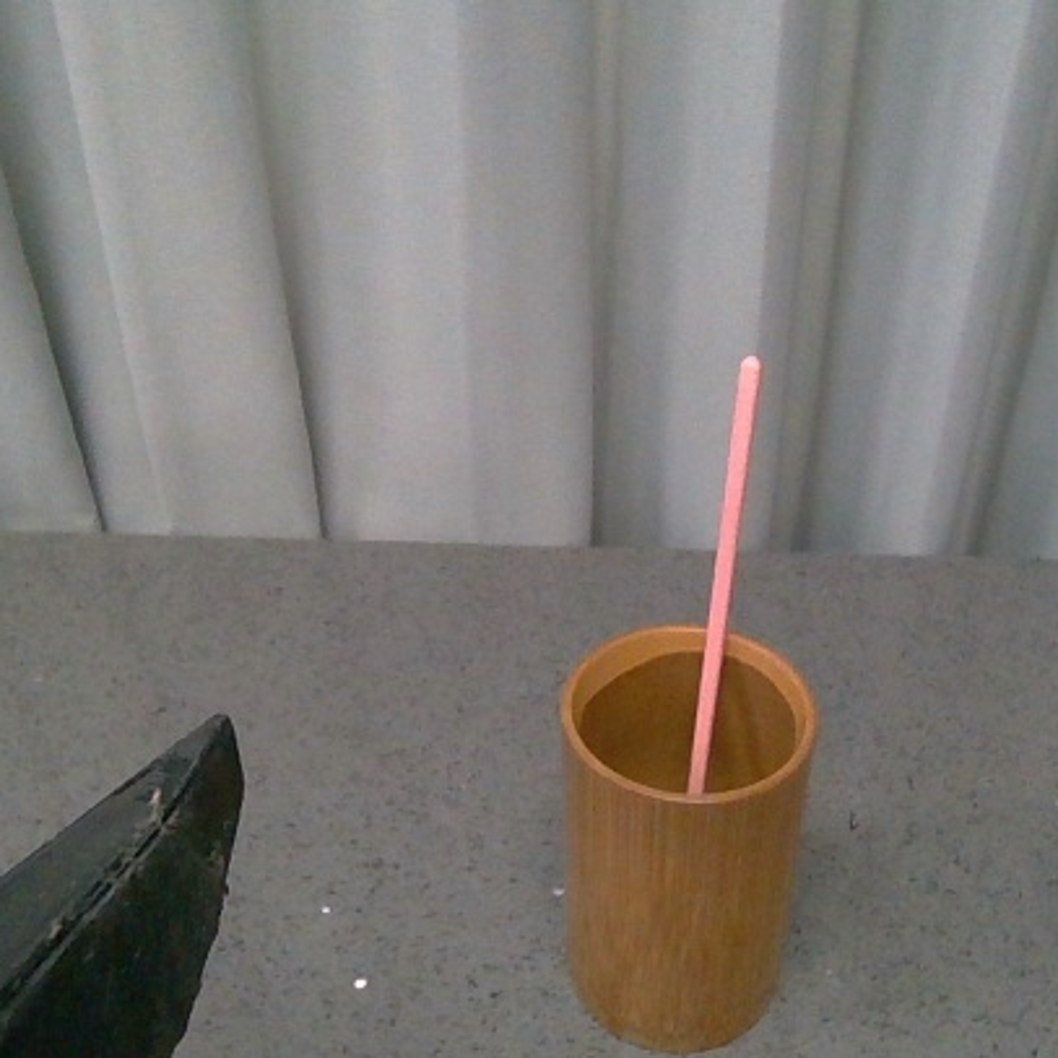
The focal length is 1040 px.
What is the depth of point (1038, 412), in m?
0.646
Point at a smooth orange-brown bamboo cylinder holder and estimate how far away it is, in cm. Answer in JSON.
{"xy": [679, 882], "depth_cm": 31.4}
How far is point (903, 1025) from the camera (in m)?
0.374
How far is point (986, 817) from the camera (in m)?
0.457
